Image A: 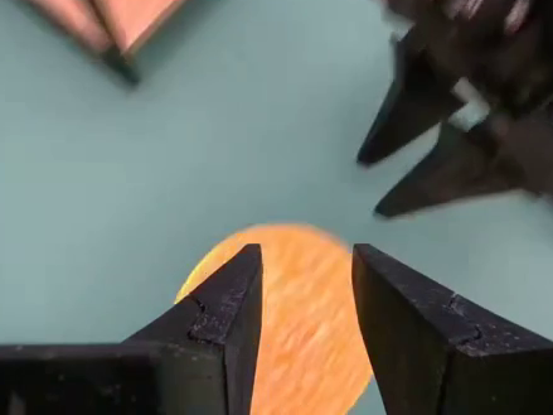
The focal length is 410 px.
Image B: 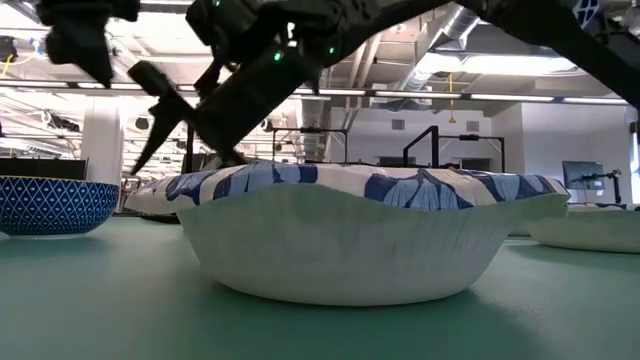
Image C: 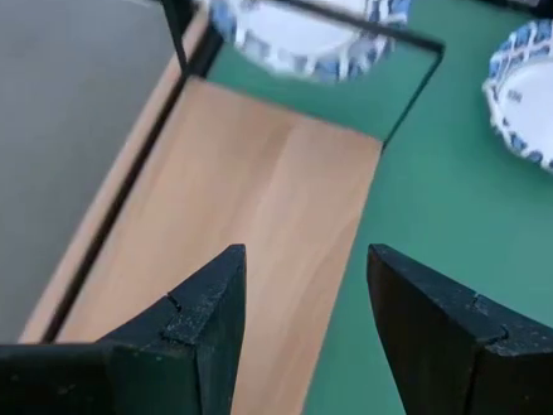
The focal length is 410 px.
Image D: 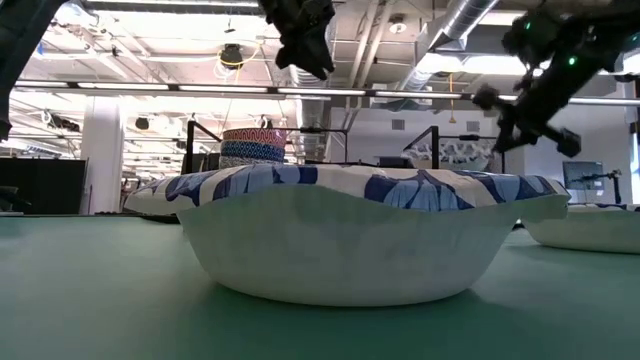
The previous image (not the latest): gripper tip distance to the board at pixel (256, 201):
260 mm
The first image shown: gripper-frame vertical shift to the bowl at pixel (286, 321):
down 104 mm
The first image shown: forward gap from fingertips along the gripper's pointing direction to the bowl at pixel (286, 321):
111 mm
